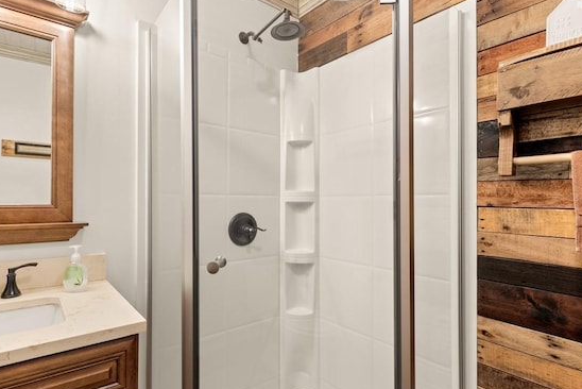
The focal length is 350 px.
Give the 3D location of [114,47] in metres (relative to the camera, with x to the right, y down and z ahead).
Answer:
(-0.70, -0.58, 1.37)

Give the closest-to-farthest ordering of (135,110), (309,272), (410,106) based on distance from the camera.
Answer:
(410,106), (309,272), (135,110)

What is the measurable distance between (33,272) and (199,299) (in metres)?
0.61

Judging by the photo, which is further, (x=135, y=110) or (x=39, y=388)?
(x=135, y=110)

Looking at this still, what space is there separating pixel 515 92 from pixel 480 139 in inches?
6.5

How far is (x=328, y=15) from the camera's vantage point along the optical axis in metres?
1.03

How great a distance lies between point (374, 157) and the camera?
1.04 m

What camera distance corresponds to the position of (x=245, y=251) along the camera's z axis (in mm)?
1089

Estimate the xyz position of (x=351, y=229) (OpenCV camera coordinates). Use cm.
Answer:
(18, 11, 110)

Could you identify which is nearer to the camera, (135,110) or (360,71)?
(360,71)

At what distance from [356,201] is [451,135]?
42 cm

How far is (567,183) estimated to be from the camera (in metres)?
1.06

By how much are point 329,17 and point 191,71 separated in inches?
17.1

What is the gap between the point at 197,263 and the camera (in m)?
1.05

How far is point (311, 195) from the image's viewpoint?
1.10 meters

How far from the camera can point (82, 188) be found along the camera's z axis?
1.29 m

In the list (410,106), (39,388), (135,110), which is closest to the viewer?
(39,388)

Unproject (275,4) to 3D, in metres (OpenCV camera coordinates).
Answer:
(-0.05, -0.55, 1.04)

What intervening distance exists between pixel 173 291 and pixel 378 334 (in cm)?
67

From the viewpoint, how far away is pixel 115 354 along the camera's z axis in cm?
84

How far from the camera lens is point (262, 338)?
3.65 ft

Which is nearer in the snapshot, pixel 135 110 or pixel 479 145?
pixel 479 145

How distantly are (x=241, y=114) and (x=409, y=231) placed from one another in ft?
1.92
